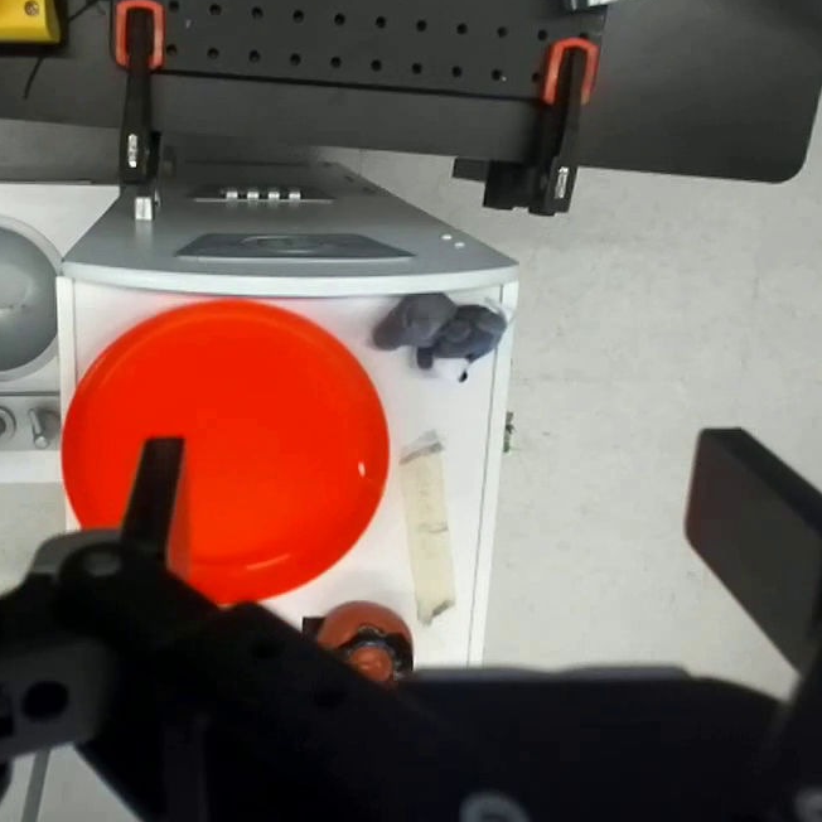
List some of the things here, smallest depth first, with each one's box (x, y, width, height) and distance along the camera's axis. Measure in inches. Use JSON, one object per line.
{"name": "red plate", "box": [62, 299, 326, 305], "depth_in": 20.8}
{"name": "black orange clamp", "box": [483, 37, 116, 179], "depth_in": 22.4}

